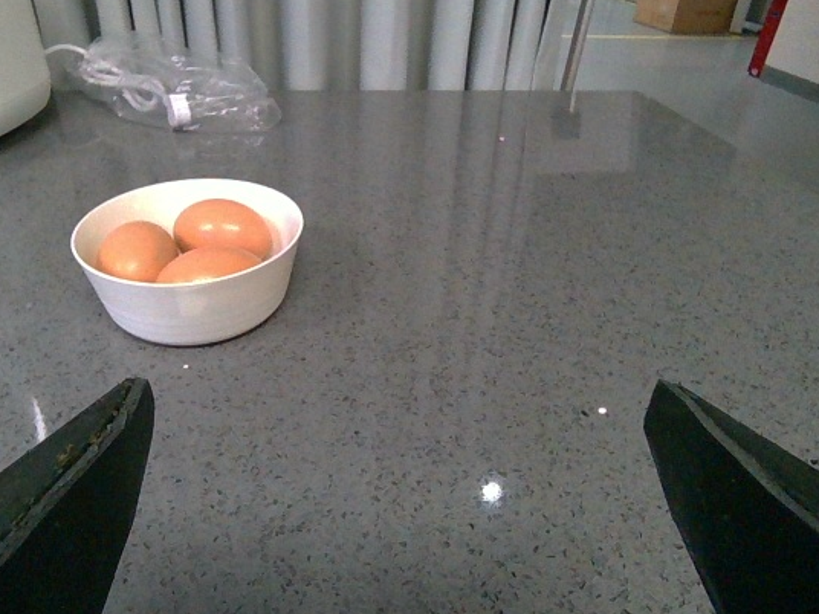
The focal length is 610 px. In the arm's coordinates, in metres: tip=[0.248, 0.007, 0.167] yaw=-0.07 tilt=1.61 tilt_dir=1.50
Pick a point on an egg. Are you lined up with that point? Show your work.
Egg: pixel (136, 248)
Spot straight below the gripper: below the image
Gap right in the image ~ -0.114 m
Gap up in the image ~ 0.202 m
Image right, in the arm's axes = (cos(yaw), sin(yaw)) = (cos(-0.07), sin(-0.07)) = (0.998, -0.070)
Image up, in the arm's axes = (-sin(yaw), cos(yaw)) = (0.070, 0.998)
Move = gap right * image right + gap up * image up = -0.114 * (0.998, -0.070) + 0.202 * (0.070, 0.998) = (-0.100, 0.210) m
Target = tip + move = (0.248, 0.007) + (-0.100, 0.210) = (0.148, 0.217) m
Length of the move = sqrt((-0.100)**2 + 0.210**2) = 0.233 m
Lined up (within 0.02 m)? 0.233 >= 0.02, so no
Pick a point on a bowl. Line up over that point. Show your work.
Bowl: pixel (181, 315)
Spot straight below the gripper: below the image
Gap right in the image ~ -0.085 m
Gap up in the image ~ 0.164 m
Image right, in the arm's axes = (cos(yaw), sin(yaw)) = (cos(-0.07), sin(-0.07)) = (0.998, -0.070)
Image up, in the arm's axes = (-sin(yaw), cos(yaw)) = (0.070, 0.998)
Move = gap right * image right + gap up * image up = -0.085 * (0.998, -0.070) + 0.164 * (0.070, 0.998) = (-0.073, 0.170) m
Target = tip + move = (0.248, 0.007) + (-0.073, 0.170) = (0.175, 0.177) m
Length of the move = sqrt((-0.073)**2 + 0.170**2) = 0.185 m
Lined up before moving (within 0.02 m)? 0.185 >= 0.02, so no
